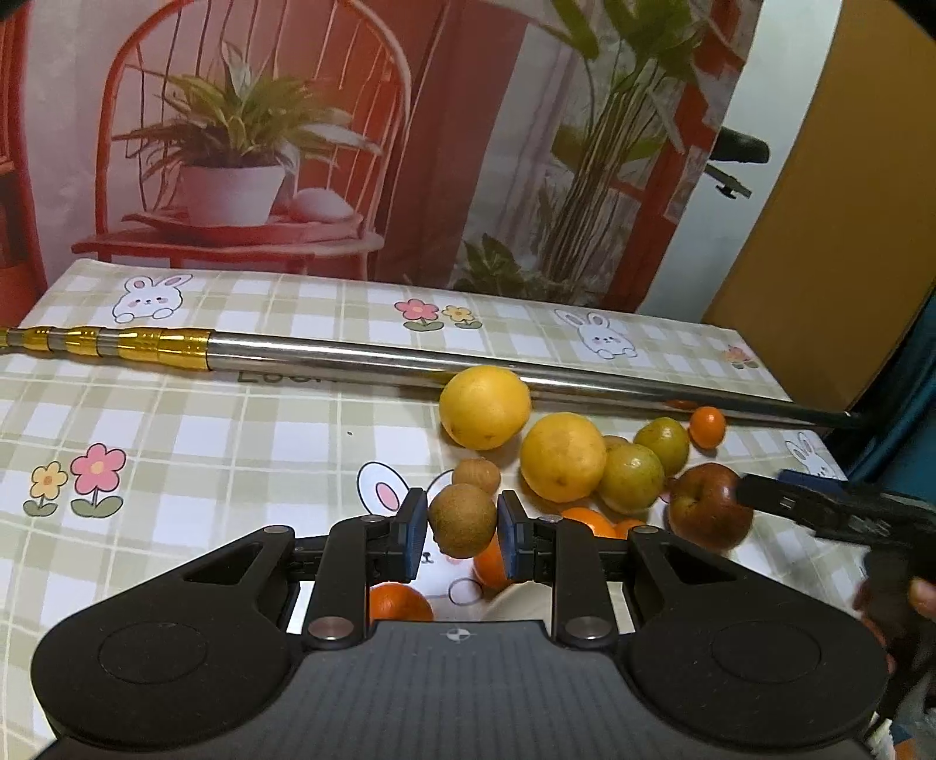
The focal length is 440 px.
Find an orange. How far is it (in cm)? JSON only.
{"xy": [706, 423], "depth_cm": 33.8}
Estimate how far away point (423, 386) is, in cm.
30.6
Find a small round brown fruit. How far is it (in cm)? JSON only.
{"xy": [463, 513], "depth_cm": 13.0}
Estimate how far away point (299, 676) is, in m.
0.048
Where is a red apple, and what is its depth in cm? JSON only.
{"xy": [703, 513], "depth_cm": 24.1}
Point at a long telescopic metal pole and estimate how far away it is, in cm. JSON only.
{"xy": [186, 346], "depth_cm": 25.8}
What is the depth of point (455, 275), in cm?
63.8
